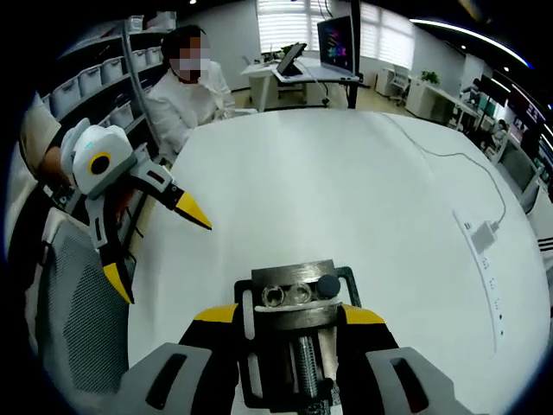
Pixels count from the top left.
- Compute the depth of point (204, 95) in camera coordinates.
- 0.63m.
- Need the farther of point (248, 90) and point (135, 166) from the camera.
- Point (248, 90).
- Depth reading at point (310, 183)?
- 0.29m.
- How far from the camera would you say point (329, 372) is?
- 0.12m.
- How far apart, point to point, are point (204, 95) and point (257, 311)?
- 0.87m.
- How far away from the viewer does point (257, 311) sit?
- 0.14m.
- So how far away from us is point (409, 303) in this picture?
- 0.17m.
